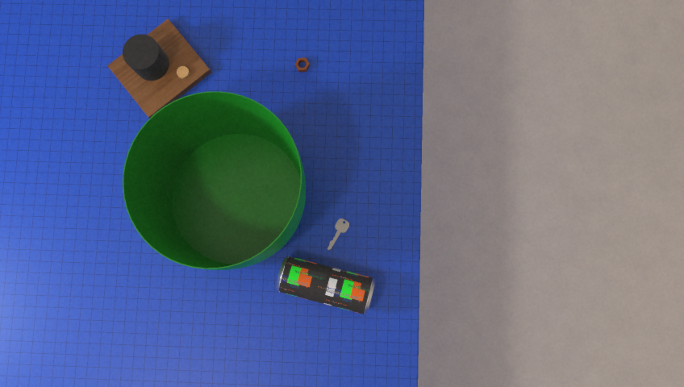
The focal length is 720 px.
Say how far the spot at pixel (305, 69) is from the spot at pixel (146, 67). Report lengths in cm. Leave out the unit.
23
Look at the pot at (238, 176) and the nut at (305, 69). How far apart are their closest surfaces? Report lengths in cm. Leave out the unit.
11
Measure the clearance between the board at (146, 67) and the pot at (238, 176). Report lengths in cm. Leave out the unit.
8
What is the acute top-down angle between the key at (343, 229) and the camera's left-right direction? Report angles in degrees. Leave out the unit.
59
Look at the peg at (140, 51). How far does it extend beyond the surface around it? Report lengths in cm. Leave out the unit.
6
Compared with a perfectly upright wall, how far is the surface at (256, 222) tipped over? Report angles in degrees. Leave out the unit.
90
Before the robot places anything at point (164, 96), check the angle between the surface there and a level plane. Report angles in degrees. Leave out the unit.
0
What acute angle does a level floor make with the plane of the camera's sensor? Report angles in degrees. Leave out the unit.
8
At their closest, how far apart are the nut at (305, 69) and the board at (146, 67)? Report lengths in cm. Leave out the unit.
13
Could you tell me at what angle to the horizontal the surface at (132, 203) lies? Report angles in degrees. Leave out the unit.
89
